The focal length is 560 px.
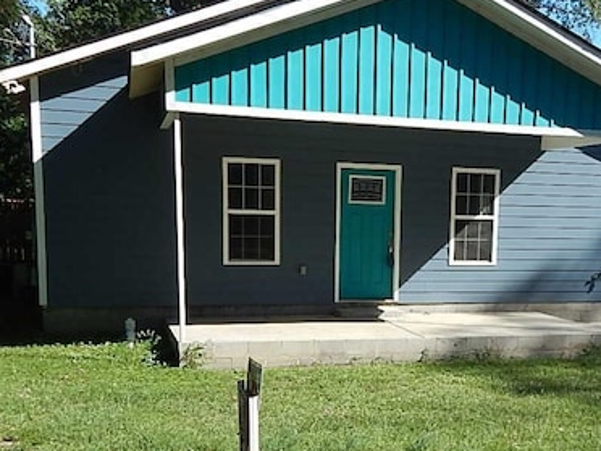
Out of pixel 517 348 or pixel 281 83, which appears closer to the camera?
pixel 281 83

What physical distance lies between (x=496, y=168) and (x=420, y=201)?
134 cm

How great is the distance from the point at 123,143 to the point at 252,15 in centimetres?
281

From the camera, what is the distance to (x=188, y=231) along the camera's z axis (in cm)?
755

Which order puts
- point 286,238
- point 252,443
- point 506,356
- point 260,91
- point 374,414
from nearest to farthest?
point 252,443 → point 374,414 → point 260,91 → point 506,356 → point 286,238

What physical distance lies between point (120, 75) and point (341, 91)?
3.13m

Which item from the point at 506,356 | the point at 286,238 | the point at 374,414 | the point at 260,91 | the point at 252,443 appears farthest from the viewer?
the point at 286,238

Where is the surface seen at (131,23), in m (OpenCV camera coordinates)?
(-5.15, -6.19, 17.14)

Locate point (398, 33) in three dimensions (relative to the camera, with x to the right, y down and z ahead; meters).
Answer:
(1.06, -2.08, 5.94)

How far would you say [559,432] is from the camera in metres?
4.29

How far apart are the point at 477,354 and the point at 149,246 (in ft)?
14.4

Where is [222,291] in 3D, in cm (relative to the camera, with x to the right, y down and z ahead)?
(-107, 90, 772)

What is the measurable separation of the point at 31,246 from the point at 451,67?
28.0 feet

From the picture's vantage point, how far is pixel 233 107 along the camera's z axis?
564cm

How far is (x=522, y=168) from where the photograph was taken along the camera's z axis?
337 inches

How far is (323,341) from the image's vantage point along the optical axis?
624 centimetres

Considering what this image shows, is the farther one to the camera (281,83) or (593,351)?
(593,351)

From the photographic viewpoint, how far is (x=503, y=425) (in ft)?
14.4

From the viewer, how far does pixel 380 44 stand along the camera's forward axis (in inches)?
233

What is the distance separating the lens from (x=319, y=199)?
7.98m

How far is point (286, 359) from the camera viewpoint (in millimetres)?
6161

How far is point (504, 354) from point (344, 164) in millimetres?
3334

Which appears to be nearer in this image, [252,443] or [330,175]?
[252,443]
